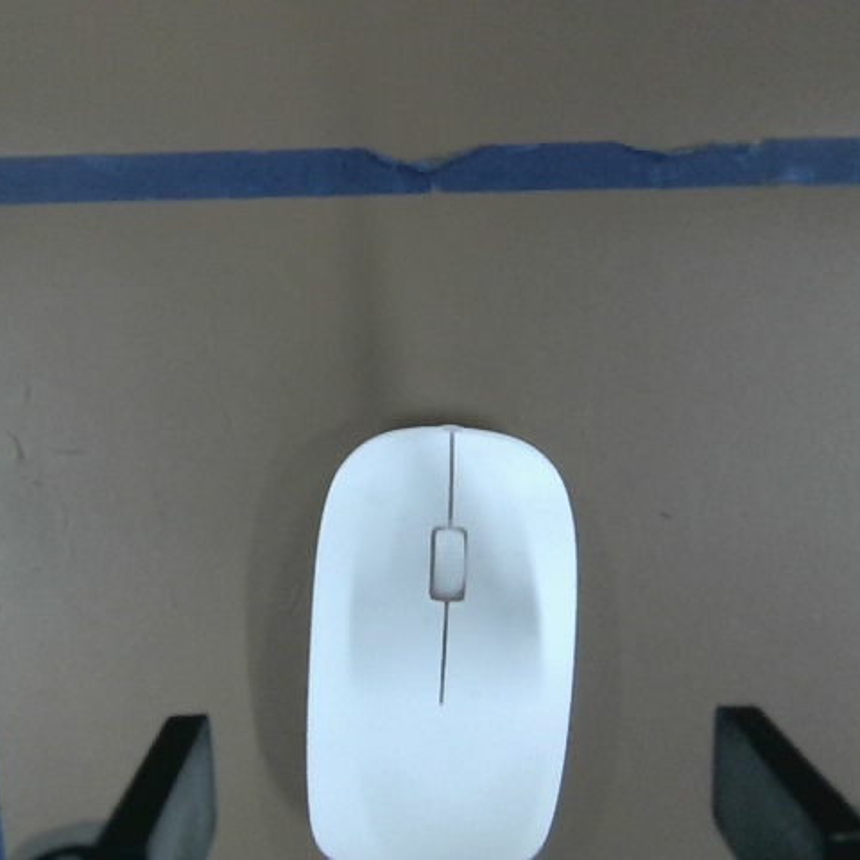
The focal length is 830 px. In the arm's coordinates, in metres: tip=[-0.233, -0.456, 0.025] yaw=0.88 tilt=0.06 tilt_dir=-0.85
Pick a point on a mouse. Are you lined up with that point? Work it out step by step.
Mouse: at (441, 631)
Going straight down, the gripper lands at: (452, 679)
Offset right in the picture: about -0.002 m
Offset up in the picture: about 0.012 m
Picture right, in the arm's axes = (cos(yaw), sin(yaw)) = (cos(0.88), sin(0.88)) = (0.637, 0.771)
Picture up, in the arm's axes = (-sin(yaw), cos(yaw)) = (-0.771, 0.637)
Move = offset right * picture right + offset up * picture up = -0.002 * (0.637, 0.771) + 0.012 * (-0.771, 0.637) = (-0.011, 0.006) m
Goal = tip + move = (-0.233, -0.456) + (-0.011, 0.006) = (-0.244, -0.450) m
Length of the move = sqrt((-0.011)^2 + 0.006^2) = 0.013 m
Lined up (within 0.02 m)? 0.013 < 0.02, so yes
